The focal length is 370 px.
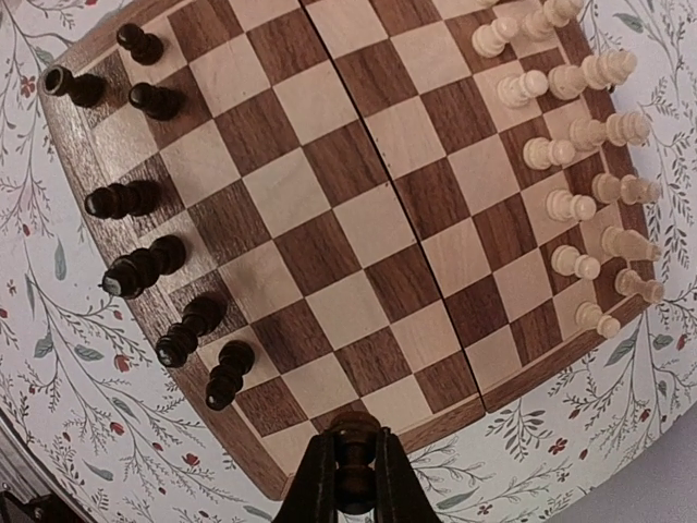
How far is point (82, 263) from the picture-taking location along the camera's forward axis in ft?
0.592

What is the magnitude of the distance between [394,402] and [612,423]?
216 millimetres

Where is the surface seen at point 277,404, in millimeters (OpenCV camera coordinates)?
(-38, 75, 180)

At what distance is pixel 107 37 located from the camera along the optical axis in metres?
0.135

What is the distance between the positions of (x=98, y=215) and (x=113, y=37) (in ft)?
0.320

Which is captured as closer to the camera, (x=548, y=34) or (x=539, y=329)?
(x=548, y=34)

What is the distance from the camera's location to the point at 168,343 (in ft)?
0.402

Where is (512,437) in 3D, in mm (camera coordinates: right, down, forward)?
(116, 128, 228)

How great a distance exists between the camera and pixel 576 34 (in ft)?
0.503

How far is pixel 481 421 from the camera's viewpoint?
0.222 metres

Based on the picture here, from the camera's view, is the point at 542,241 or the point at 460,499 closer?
the point at 542,241

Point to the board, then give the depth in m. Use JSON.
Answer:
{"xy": [359, 217], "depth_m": 0.163}

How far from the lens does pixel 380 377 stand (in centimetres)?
18.0

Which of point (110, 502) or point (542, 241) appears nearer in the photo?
point (542, 241)

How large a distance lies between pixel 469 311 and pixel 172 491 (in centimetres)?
24.5

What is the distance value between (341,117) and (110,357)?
19.5cm

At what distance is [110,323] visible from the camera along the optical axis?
0.189m

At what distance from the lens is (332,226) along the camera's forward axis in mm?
163
